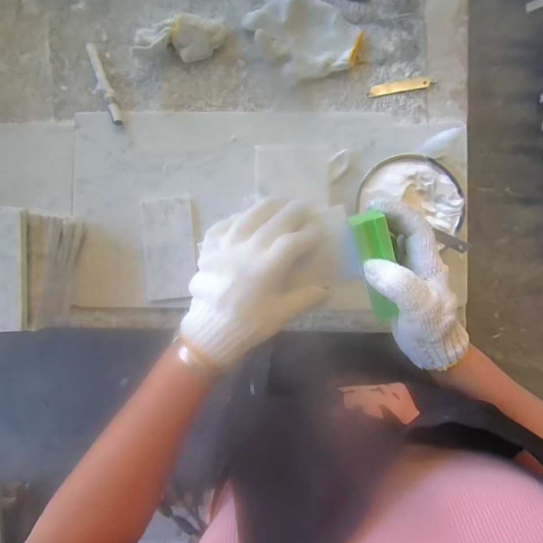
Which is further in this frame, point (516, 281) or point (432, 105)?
point (516, 281)

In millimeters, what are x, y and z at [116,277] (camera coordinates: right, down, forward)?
(-236, 8, 505)

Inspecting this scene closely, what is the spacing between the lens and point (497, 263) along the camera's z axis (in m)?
1.27

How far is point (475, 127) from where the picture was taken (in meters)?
1.26

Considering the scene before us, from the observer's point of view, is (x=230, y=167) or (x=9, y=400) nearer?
(x=230, y=167)

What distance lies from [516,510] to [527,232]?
1404 mm

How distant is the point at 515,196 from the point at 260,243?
137.4 cm

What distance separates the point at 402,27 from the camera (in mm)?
484

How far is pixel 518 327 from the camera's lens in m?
1.30

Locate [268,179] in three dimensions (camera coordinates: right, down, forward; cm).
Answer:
(-0.3, -9.7, 33.5)

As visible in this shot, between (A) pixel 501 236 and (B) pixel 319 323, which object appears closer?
(B) pixel 319 323

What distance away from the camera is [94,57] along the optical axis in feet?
1.67

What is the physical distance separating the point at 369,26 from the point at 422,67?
105 millimetres

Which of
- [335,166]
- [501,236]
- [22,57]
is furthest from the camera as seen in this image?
[501,236]

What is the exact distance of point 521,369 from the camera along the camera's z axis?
129.3cm

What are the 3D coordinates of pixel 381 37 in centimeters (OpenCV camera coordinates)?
(17.2, -36.6, 48.7)

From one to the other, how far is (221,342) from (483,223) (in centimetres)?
137.8

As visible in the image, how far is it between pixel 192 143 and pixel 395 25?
1.207ft

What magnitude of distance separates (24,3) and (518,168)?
1.56 meters

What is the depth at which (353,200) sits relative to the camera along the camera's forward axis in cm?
45.6

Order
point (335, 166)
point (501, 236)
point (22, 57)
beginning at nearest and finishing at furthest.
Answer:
point (335, 166)
point (22, 57)
point (501, 236)

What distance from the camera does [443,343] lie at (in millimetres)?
271

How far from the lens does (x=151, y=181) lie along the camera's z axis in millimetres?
499
